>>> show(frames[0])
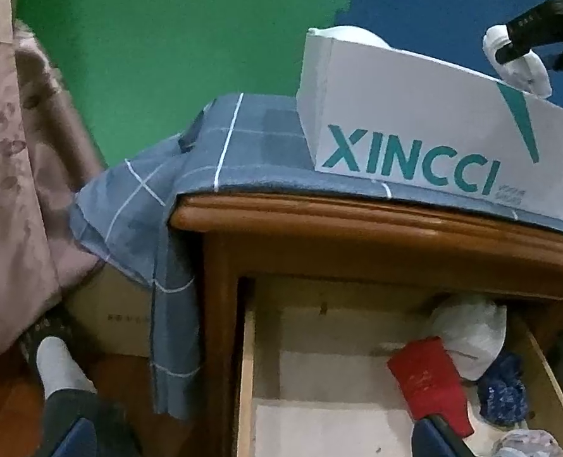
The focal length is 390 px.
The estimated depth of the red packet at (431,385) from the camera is 36.6cm.
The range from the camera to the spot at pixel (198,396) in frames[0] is 41.7cm.
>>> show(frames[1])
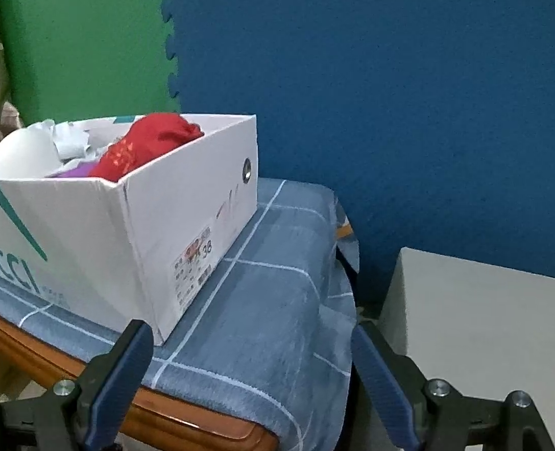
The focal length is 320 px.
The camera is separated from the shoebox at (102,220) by 14.3cm.
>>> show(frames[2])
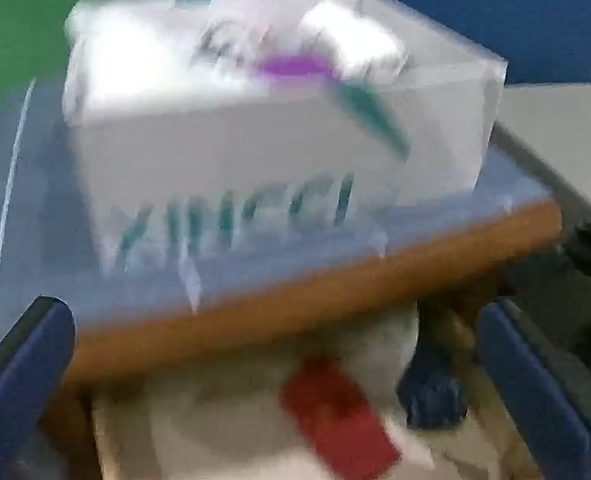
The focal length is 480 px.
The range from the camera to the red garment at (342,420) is 42.0cm.
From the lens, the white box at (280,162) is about 28.0cm away.
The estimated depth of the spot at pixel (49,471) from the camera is 37.5cm.
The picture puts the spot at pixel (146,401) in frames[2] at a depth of 45.4cm.
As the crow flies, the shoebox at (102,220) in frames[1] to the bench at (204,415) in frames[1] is 11.8cm.
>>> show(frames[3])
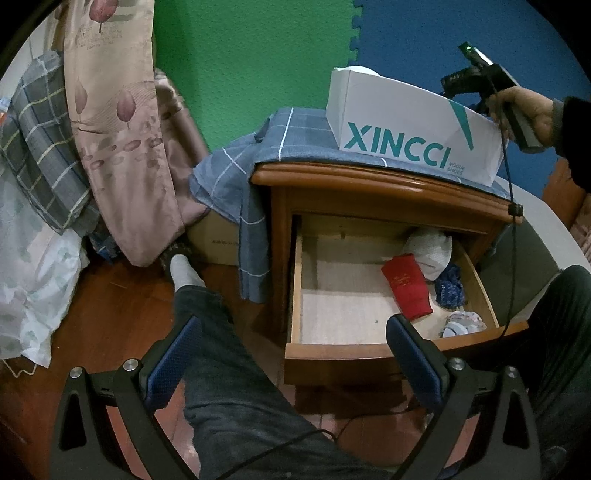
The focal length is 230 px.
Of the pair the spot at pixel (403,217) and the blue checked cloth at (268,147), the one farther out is the spot at pixel (403,217).
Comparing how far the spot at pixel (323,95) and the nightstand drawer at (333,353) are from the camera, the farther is the spot at pixel (323,95).
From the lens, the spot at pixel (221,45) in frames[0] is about 63.8cm away.
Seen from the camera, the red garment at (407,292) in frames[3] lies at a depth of 35.6cm.
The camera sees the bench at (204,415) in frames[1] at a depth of 14.4cm.
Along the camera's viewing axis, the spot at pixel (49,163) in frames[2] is 36.6cm out.
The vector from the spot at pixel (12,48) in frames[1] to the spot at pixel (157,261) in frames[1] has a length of 95.6cm.
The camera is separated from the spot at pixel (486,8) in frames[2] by 67.5cm.
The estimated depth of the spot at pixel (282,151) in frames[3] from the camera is 24.3cm.
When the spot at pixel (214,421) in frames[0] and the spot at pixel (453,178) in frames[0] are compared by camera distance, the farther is the spot at pixel (214,421) in frames[0].
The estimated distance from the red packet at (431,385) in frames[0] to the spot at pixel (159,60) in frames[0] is 67.0cm.
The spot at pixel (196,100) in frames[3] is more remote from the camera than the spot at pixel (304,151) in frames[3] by 32.0cm.
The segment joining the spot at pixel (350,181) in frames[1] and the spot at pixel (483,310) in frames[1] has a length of 28.8cm.
